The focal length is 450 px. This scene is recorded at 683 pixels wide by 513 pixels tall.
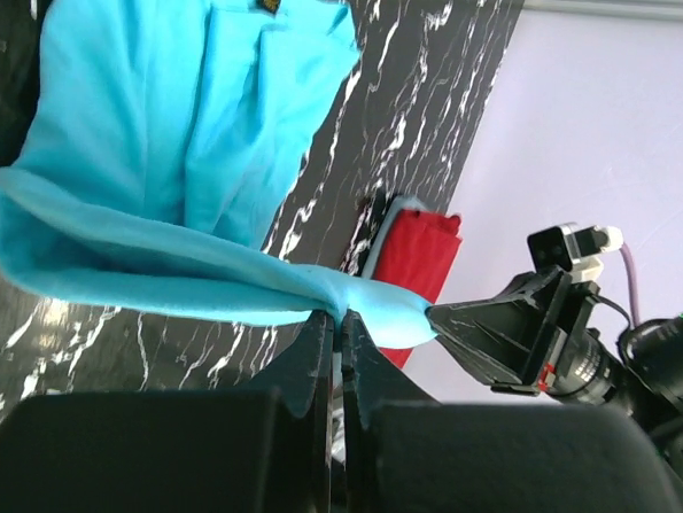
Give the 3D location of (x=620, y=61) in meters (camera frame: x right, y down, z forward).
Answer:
(0.435, -0.304, 0.690)

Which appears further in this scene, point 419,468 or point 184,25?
point 184,25

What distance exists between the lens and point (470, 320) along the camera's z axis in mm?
320

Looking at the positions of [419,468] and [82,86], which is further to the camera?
[82,86]

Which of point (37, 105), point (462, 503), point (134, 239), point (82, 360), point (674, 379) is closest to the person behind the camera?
point (462, 503)

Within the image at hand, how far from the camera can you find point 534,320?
0.33 m

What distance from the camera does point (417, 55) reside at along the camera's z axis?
1.628 ft

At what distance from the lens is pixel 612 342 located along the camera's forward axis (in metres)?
0.67

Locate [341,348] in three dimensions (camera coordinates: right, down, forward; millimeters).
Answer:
(0, 22, 108)

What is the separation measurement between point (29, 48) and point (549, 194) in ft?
2.33

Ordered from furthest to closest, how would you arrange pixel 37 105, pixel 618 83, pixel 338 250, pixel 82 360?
1. pixel 618 83
2. pixel 338 250
3. pixel 82 360
4. pixel 37 105

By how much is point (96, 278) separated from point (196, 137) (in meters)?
0.14

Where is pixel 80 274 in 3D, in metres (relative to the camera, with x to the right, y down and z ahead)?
(-0.113, 0.008, 0.193)

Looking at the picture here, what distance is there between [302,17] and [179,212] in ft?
0.56

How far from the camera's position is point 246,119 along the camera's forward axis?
0.32m

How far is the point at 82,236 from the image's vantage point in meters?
0.19

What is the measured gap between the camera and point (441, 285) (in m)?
0.71

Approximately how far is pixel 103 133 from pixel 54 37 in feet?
0.16

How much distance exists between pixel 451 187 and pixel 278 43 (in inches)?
18.97

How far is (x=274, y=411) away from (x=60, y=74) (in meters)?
0.24

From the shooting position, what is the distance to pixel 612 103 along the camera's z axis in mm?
691

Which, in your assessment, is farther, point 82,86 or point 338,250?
point 338,250

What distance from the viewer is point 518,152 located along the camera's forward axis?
29.66 inches
